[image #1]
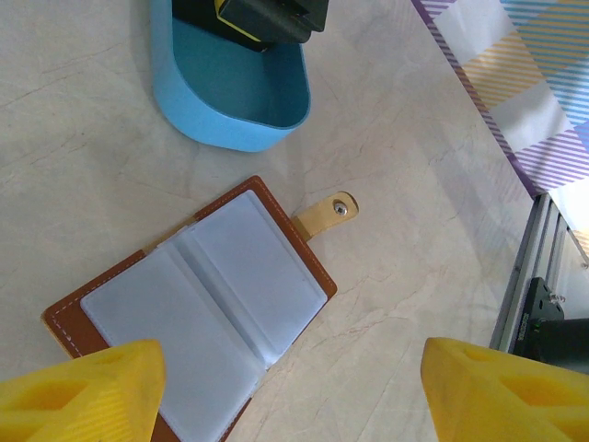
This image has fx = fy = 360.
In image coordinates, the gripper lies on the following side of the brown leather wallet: right.
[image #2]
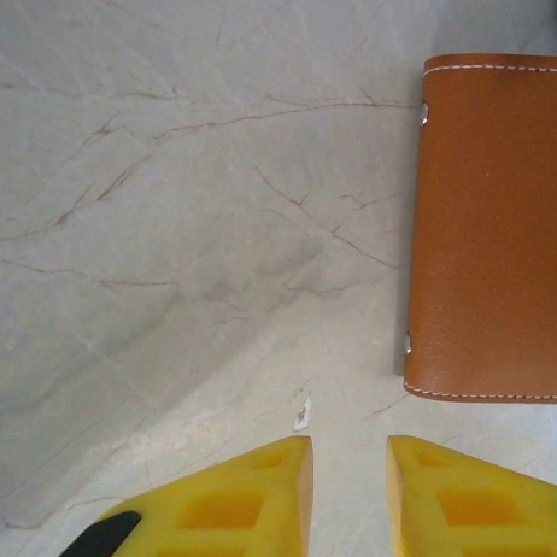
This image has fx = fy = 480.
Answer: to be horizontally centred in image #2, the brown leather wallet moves left.
